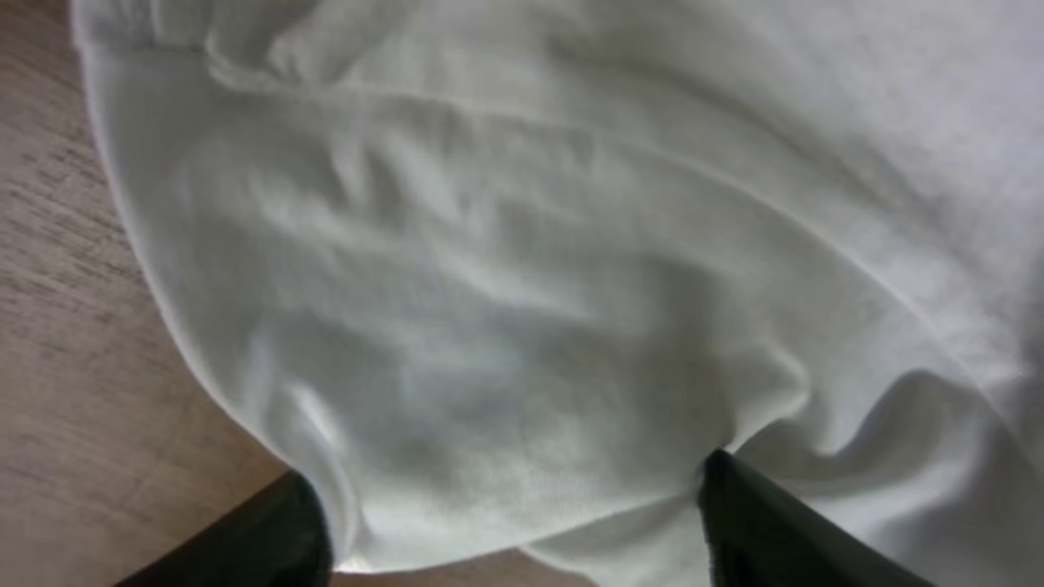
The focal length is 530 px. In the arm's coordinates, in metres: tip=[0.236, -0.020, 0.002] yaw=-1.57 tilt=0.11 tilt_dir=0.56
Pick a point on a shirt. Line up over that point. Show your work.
Shirt: at (539, 326)
Where the gripper would land: (521, 454)
Offset right in the image ≈ 0.003 m
Offset up in the image ≈ 0.026 m
Image right, in the arm's axes = (cos(yaw), sin(yaw)) = (cos(-1.57), sin(-1.57)) = (0.001, -1.000)
Image up, in the arm's axes = (-sin(yaw), cos(yaw)) = (1.000, 0.001)
Move = offset right · image right + offset up · image up = 0.003 · (0.001, -1.000) + 0.026 · (1.000, 0.001) = (0.026, -0.003) m
Target = tip + move = (0.236, -0.020) + (0.026, -0.003) = (0.262, -0.023) m
Distance to move = √(0.026² + (-0.003)²) = 0.026 m
Lined up before the move (within 0.02 m)? 0.026 ≥ 0.02, so no
